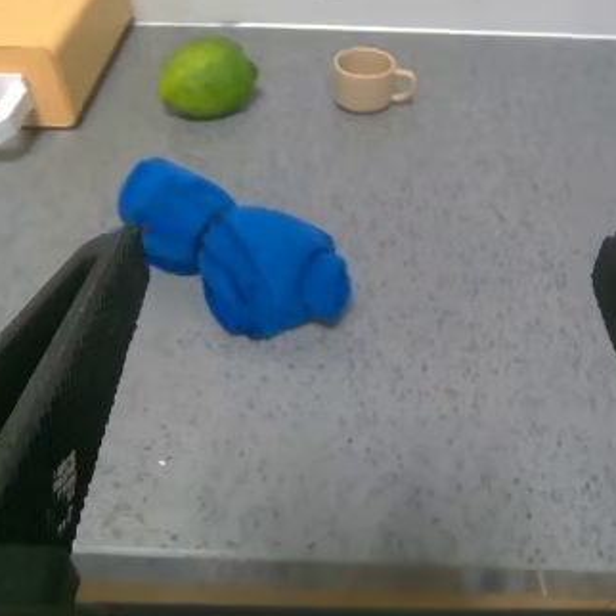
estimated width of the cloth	0.067m
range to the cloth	0.372m
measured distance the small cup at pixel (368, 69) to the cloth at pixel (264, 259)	0.277m
